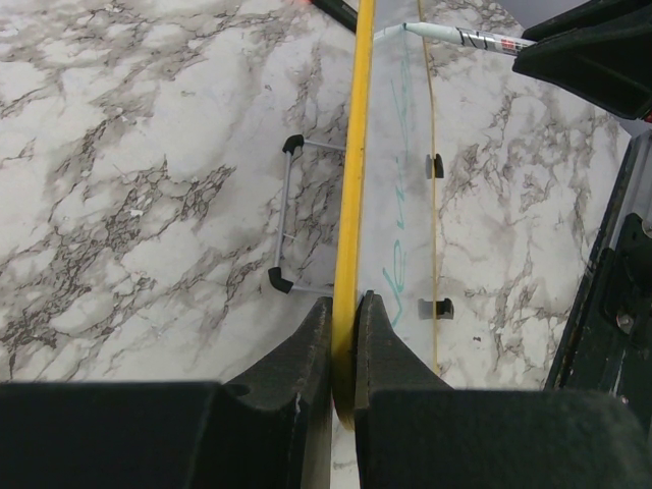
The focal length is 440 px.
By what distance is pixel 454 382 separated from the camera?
402 mm

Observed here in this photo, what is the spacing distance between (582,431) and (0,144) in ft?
1.348

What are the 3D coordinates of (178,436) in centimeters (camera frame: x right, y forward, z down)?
(-1.1, 3.4, 1.5)

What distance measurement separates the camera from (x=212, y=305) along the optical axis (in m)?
0.351

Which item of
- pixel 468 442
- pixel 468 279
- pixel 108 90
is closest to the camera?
pixel 468 442

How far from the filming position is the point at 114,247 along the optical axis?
34.3 centimetres

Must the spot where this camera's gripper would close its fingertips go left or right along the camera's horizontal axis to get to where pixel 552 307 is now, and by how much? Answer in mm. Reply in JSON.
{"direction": "right", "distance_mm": 253}

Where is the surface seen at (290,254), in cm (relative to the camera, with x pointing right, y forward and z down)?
(-3.0, 39.2, 0.9)

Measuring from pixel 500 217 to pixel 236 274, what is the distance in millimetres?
315

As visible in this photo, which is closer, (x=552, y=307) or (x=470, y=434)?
(x=470, y=434)

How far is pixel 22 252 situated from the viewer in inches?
12.65

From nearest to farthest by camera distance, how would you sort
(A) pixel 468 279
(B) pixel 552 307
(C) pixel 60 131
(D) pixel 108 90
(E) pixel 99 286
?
(E) pixel 99 286
(C) pixel 60 131
(D) pixel 108 90
(A) pixel 468 279
(B) pixel 552 307

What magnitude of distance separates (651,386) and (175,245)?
55.0 cm

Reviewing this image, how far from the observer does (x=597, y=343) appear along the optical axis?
0.479m

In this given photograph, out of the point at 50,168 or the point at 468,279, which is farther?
the point at 468,279

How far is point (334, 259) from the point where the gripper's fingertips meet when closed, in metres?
0.257

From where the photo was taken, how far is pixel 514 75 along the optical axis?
62.3 centimetres

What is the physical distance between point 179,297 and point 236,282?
0.146 ft

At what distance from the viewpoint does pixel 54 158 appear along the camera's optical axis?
1.154ft

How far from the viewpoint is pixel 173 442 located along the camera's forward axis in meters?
0.034

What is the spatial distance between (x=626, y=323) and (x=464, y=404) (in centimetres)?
59.1

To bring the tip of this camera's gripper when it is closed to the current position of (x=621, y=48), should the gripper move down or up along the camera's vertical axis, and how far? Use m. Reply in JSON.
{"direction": "up", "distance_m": 0.126}

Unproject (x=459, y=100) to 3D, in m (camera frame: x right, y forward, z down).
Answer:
(0.173, 0.556, -0.186)

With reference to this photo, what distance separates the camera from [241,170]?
0.405m

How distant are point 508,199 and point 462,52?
0.226 meters

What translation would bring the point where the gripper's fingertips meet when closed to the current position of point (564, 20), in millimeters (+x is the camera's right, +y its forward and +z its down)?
(133, 98, -153)

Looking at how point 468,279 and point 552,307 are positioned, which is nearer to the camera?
point 468,279
